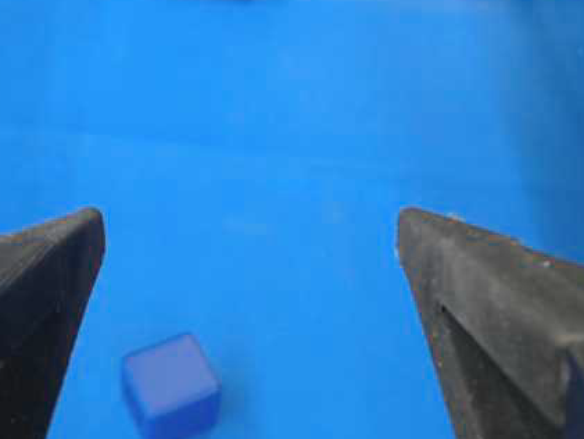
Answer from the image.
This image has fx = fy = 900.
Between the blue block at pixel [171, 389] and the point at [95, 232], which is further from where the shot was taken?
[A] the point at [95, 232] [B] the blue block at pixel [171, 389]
B
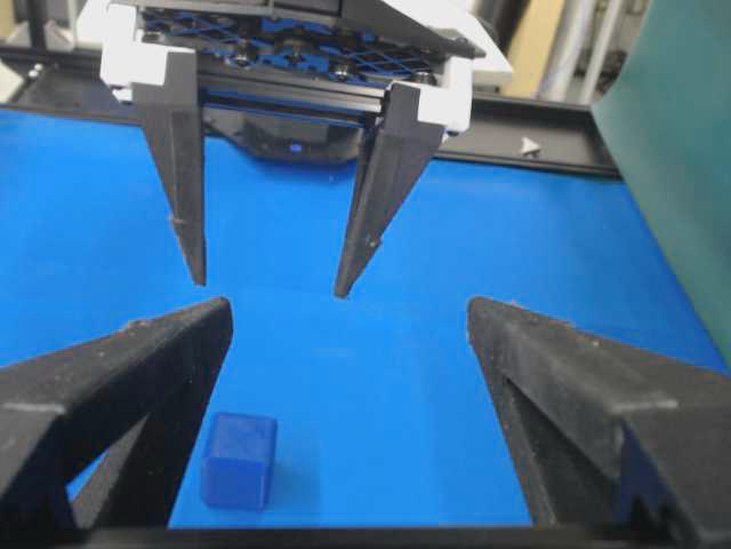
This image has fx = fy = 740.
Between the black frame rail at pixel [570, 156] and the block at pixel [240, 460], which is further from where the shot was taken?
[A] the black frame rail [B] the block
A
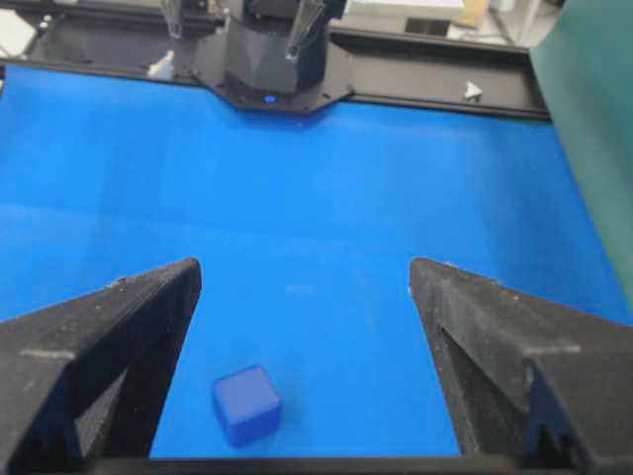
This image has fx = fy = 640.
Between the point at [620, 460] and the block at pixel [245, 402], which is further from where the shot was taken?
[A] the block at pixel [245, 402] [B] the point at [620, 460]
A
